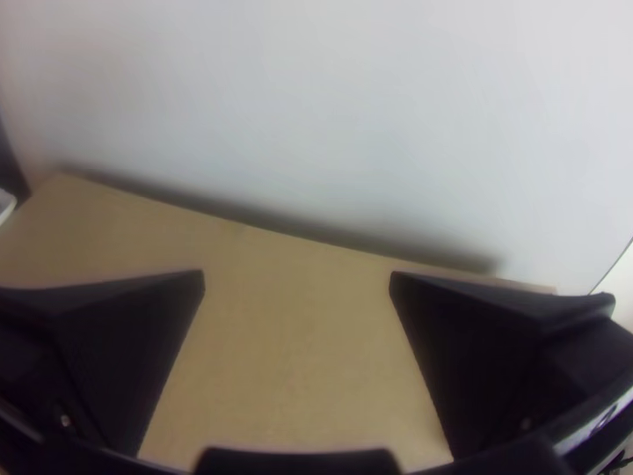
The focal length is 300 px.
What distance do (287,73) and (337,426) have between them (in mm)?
499

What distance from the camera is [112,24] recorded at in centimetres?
39.8

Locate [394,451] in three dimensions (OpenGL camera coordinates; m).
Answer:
(0.092, -0.250, -0.276)

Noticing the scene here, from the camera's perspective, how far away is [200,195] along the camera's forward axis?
66.4 cm

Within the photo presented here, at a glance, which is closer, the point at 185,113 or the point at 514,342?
the point at 514,342

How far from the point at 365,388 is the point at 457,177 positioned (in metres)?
0.368

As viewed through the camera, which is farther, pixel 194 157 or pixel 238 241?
pixel 194 157

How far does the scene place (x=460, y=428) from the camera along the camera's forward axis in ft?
0.210

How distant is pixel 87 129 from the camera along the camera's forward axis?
2.026ft

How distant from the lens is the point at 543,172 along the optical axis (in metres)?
0.417

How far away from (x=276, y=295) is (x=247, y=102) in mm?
327

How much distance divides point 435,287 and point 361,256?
407 mm

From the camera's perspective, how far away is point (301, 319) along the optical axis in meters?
0.400

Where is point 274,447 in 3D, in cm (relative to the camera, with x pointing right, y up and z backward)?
(-4.2, -23.8, -27.7)

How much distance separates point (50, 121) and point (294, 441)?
3.566 ft

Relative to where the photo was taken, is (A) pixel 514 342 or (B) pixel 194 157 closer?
(A) pixel 514 342

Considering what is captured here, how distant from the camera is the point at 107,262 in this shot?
427mm

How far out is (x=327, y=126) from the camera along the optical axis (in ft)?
1.559

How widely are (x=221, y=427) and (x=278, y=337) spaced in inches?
5.54

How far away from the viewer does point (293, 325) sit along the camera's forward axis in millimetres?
393

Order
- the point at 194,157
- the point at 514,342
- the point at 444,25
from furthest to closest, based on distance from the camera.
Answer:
the point at 194,157, the point at 444,25, the point at 514,342

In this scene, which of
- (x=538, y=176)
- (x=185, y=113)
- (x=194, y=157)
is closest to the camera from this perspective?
(x=538, y=176)

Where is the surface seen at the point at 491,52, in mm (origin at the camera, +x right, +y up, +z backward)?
(257, 254, -318)
